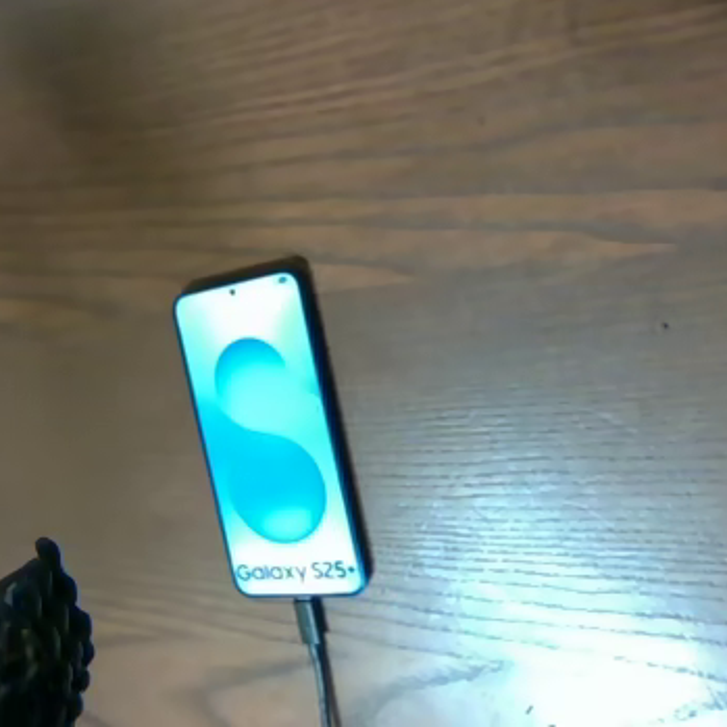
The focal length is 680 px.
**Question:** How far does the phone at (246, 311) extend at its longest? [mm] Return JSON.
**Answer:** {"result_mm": 160}

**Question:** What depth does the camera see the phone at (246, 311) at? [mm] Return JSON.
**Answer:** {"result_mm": 320}

